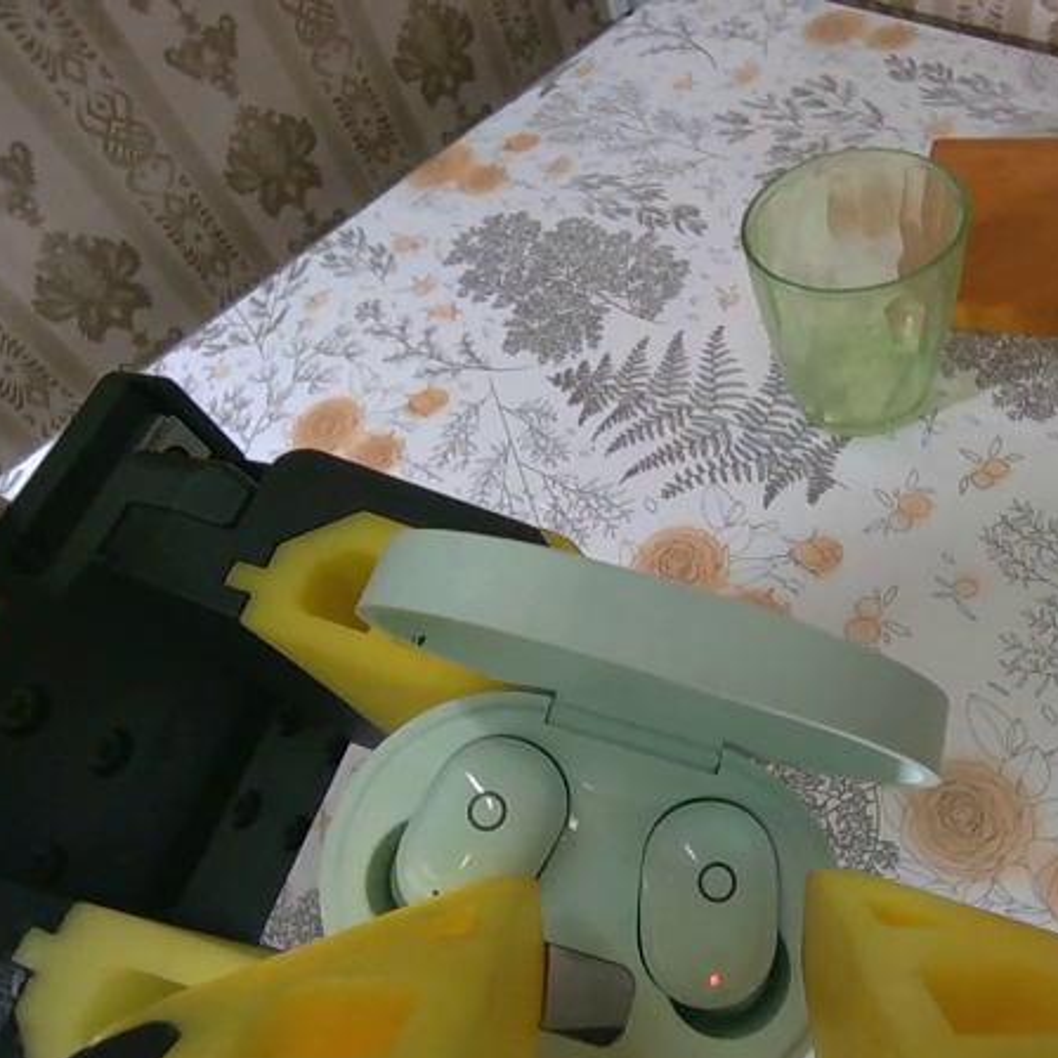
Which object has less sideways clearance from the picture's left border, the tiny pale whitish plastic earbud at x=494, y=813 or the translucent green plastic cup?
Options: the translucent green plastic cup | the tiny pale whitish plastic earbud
the tiny pale whitish plastic earbud
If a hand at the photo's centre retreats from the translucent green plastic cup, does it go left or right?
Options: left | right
left
